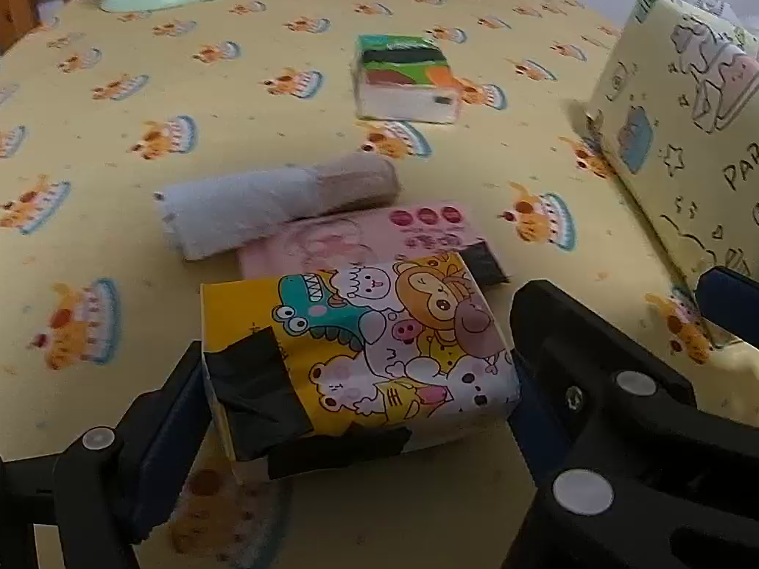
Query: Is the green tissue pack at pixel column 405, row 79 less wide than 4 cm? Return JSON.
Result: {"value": false}
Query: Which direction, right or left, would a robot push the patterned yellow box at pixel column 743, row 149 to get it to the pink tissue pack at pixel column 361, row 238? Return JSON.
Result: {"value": "left"}
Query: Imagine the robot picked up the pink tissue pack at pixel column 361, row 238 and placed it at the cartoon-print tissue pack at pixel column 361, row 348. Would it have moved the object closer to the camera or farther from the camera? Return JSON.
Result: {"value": "closer"}
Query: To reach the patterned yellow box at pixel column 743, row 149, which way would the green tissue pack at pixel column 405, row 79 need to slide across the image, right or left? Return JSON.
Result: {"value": "right"}
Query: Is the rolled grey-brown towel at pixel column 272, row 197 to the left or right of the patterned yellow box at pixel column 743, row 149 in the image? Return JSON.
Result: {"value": "left"}
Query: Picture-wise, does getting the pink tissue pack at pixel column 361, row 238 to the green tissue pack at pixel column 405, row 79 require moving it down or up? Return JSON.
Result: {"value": "up"}
